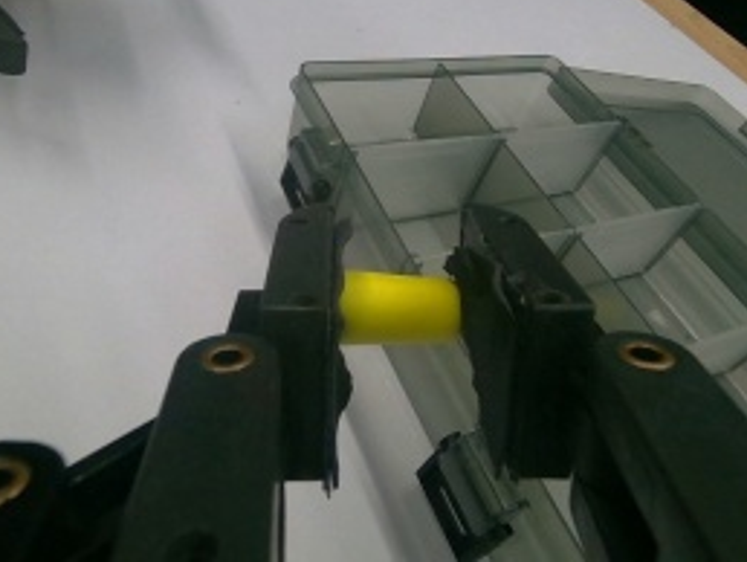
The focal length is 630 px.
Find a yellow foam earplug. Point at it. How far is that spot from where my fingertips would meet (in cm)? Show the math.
Where the fingertips would meet: pixel (392, 262), depth ≈ 11.2 cm
Yellow foam earplug: pixel (398, 308), depth ≈ 9.8 cm
Ahead = object depth − fingertip depth = 9.8 − 11.2 = -1.4 cm
Right of the fingertips ≈ 0.0 cm
Down from the fingertips ≈ 0.6 cm
Straight-line distance = √(ahead² + right² + down²) = √((-1.4)² + 0.0² + 0.6²) = 1.5 cm
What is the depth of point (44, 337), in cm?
18.7
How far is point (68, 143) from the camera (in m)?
0.244
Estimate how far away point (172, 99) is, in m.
0.275
